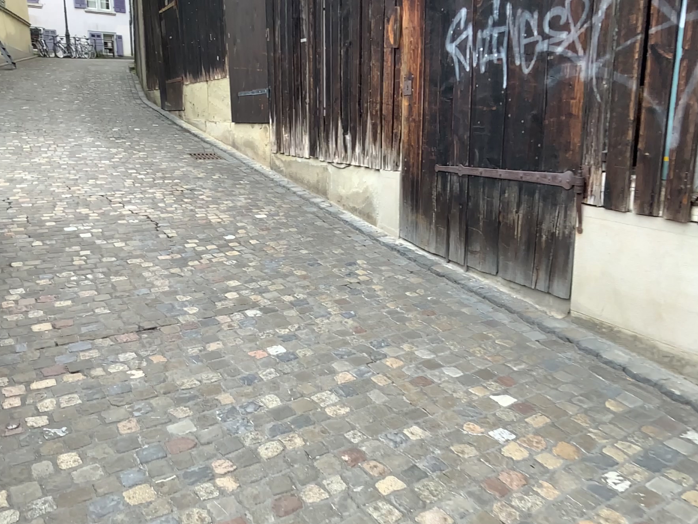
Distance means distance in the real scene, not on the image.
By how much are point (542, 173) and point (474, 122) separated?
0.70 m

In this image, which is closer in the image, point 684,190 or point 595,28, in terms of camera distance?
point 684,190

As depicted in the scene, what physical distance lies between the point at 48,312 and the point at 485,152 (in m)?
2.76

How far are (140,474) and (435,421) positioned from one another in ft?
3.80

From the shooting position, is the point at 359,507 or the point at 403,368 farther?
the point at 403,368

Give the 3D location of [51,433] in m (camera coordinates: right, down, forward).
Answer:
(-1.13, 0.65, 2.38)

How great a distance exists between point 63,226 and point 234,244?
4.58ft

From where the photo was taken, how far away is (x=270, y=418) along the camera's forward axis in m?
2.55

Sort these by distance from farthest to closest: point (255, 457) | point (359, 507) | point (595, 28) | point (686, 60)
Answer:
point (595, 28) → point (686, 60) → point (255, 457) → point (359, 507)

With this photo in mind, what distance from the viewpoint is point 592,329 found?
11.1ft

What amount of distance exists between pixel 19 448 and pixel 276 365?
3.70 ft

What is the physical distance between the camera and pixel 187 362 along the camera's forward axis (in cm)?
298

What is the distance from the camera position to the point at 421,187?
15.5 feet

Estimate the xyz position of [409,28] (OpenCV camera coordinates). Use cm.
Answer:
(44, -172, 464)

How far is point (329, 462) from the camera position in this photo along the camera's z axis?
7.51 feet

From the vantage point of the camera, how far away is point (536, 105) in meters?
3.56

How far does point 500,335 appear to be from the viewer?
3.42 m

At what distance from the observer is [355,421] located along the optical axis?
256 centimetres

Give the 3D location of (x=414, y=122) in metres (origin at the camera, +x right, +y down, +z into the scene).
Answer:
(0.49, -1.03, 4.67)

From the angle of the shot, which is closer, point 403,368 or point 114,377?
point 114,377

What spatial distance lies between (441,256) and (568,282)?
4.13 feet

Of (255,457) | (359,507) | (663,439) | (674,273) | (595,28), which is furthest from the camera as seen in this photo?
(595,28)

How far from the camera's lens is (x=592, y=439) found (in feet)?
8.16
